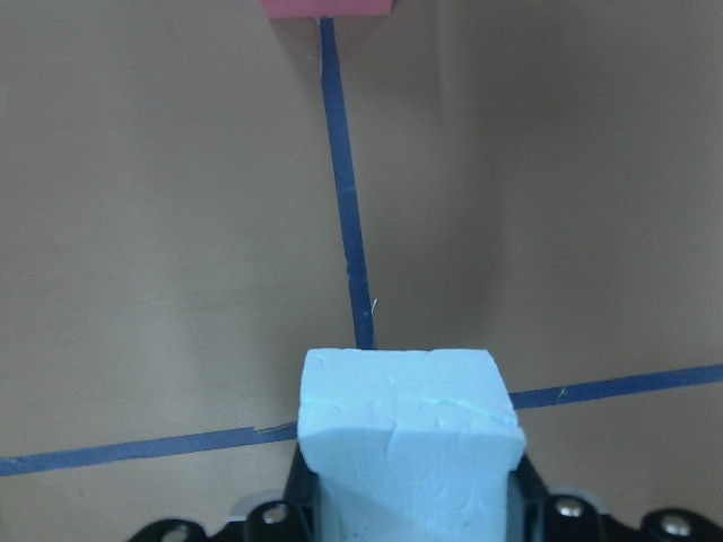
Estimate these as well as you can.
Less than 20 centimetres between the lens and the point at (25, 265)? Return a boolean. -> False
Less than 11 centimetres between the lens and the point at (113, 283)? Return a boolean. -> False
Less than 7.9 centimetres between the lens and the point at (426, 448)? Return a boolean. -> False
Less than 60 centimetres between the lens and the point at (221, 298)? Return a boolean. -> True
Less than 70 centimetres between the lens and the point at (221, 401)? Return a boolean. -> True
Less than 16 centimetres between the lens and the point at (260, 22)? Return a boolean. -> False
